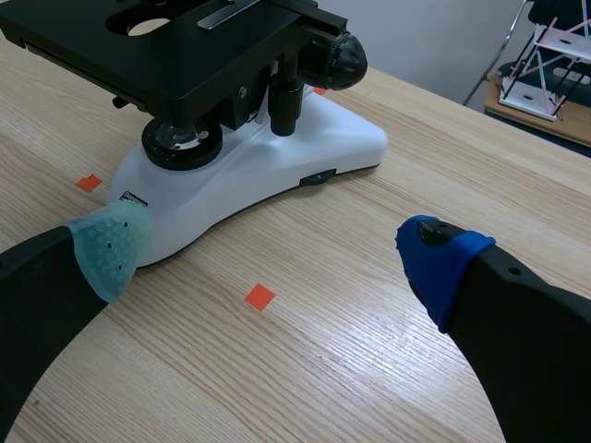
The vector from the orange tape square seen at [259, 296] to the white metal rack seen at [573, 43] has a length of 111 cm.
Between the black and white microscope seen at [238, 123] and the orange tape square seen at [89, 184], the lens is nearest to the black and white microscope.
